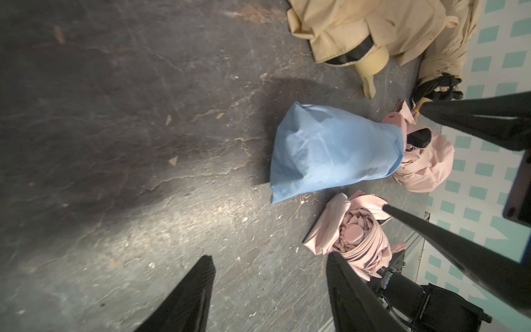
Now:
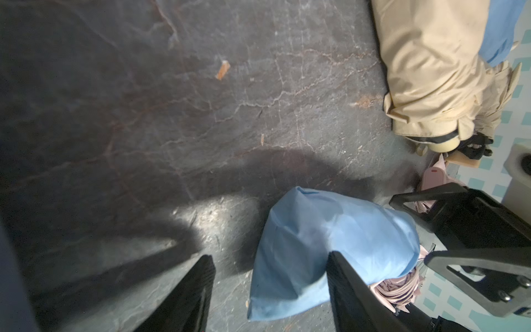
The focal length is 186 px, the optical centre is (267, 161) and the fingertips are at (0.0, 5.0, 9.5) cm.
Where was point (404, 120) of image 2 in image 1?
[310, 35]
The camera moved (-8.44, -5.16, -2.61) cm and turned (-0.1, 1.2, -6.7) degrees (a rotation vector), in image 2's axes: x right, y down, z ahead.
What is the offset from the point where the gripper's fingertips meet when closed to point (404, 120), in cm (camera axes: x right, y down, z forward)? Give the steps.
Same point in image 1: (310, 35)
Lens distortion: small
With the camera's turn undone = (310, 35) rotated by (0.1, -1.2, 6.7) degrees = (320, 41)
Disparity in x = 320 − 404 = -84 px
Pixels from centre = 320 − 267 = 53 px
Depth = (focal length × move right − pixels from centre × move ahead) ÷ disparity = (186 × (-8.44) − 53 × (-2.61)) ÷ (-84) = (-1569.84 − (-138.33)) ÷ (-84) = -1431.51 ÷ (-84) = 17.0 cm
Right of the camera ≈ 12.5 cm
Down from the camera ≈ -3.5 cm
Offset = (right, down, depth) − fingertips = (12.5, -3.5, 17.0) − (0.0, 5.0, 9.5) = (12.5, -8.5, 7.5) cm
Between the fingers? no
